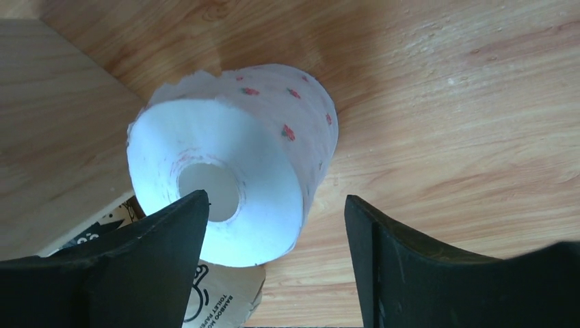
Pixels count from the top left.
Measuring the tan kraft-wrapped roll at pixel (x=222, y=301)'s sideways offset from the gripper along the camera's right-to-left axis, is it negative or positive? positive
With one ping from a sonar on the camera, would it pick up the echo off the dotted white roll at pixel (x=260, y=137) before the one off the tan kraft-wrapped roll at pixel (x=222, y=301)? yes
Printing this photo line by line beginning at the top, would the dotted white roll at pixel (x=260, y=137) start printing later than the tan kraft-wrapped roll at pixel (x=222, y=301)? no
